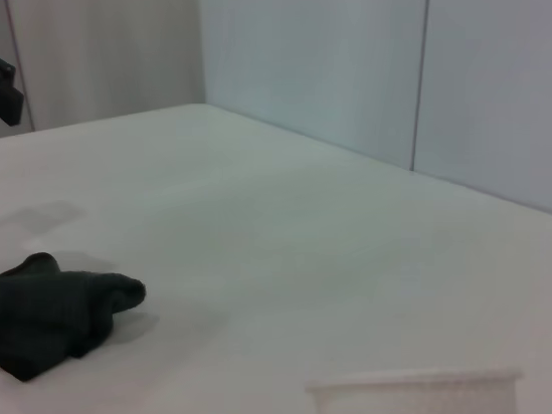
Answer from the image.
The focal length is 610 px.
How far into the scene is pixel (428, 242), counting from the camera? Tell me briefly. Answer: About 45.3 cm.
How far off is pixel (550, 108) from whoever took this picture? Tell me briefly. Answer: Looks like 46.9 cm.
Given pixel (369, 340) and pixel (199, 202), return the one closer to the camera. Tell me briefly. Answer: Pixel (369, 340) is closest.
Depth of pixel (445, 215) from the viewer? Tell me briefly. Answer: Around 49.8 cm.
